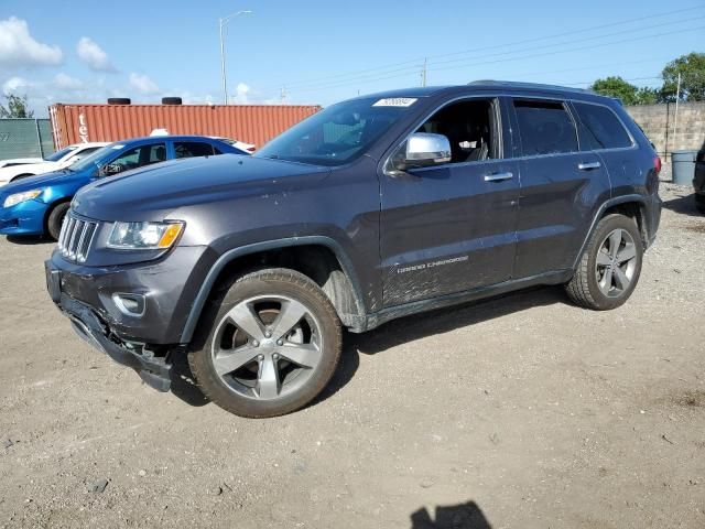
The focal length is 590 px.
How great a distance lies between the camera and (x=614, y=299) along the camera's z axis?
500 centimetres

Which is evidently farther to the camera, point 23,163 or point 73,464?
point 23,163

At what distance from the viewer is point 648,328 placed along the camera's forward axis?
4660 mm

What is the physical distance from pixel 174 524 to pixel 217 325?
97 cm

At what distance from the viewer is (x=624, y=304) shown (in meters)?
5.23

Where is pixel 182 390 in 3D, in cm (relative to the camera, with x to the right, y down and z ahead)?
(-107, 79, 371)

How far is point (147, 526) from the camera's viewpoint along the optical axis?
2479 millimetres

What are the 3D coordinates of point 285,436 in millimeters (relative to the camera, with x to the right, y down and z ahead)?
(-357, 924, 3164)

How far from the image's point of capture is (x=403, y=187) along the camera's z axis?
354cm

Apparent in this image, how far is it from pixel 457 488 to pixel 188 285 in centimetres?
159

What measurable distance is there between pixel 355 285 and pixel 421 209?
631 mm

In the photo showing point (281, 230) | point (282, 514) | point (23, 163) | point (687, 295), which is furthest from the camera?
point (23, 163)

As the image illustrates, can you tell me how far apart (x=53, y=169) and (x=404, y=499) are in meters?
11.1

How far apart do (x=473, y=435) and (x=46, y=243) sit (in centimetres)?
779

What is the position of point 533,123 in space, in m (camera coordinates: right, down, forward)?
(1.34, -1.04, 4.36)

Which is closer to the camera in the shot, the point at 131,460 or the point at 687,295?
the point at 131,460

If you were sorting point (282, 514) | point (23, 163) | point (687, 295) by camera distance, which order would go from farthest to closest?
point (23, 163)
point (687, 295)
point (282, 514)

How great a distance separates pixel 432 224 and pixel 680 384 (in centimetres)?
187

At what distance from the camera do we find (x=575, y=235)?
4.50 metres

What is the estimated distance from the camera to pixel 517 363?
4047 millimetres

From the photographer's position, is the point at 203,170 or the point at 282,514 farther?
the point at 203,170

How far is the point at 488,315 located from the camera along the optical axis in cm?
498

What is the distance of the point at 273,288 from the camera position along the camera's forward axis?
3160mm
